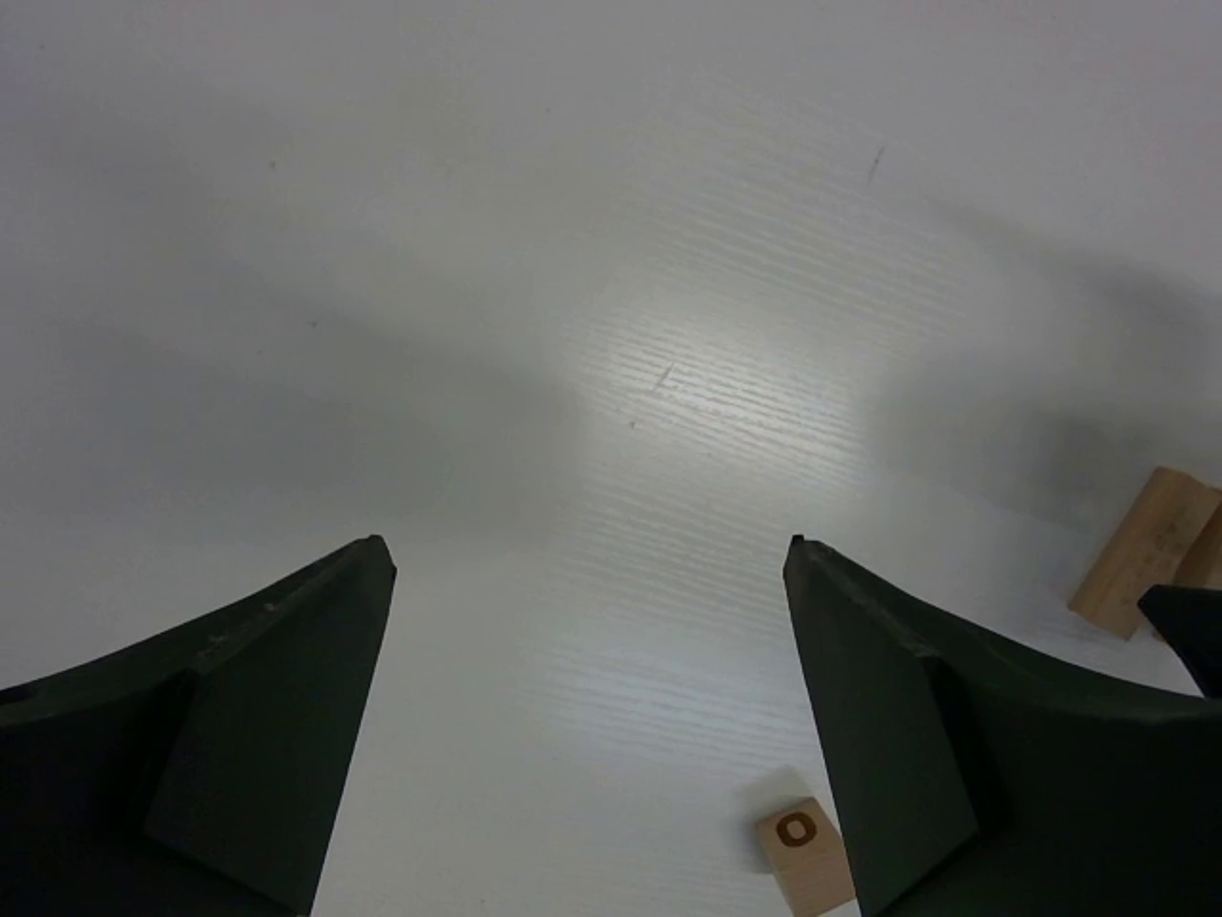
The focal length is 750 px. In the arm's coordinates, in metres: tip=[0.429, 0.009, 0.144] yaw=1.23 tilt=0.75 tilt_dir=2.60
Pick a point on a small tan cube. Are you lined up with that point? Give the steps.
Small tan cube: pixel (799, 839)
Where the gripper would land, going straight down: (534, 459)
Offset right in the picture ≈ 0.106 m
Offset up in the picture ≈ -0.165 m
Picture right, in the arm's axes = (cos(yaw), sin(yaw)) = (cos(1.23), sin(1.23)) = (0.334, 0.942)
Picture up, in the arm's axes = (-sin(yaw), cos(yaw)) = (-0.942, 0.334)
Move = offset right * picture right + offset up * picture up = 0.106 * (0.334, 0.942) + (-0.165) * (-0.942, 0.334) = (0.191, 0.045) m
New position = tip + move = (0.429, 0.009) + (0.191, 0.045) = (0.620, 0.054) m
Length of the move = sqrt(0.191^2 + 0.045^2) = 0.196 m
Lined up (within 0.02 m)? 0.196 >= 0.02, so no
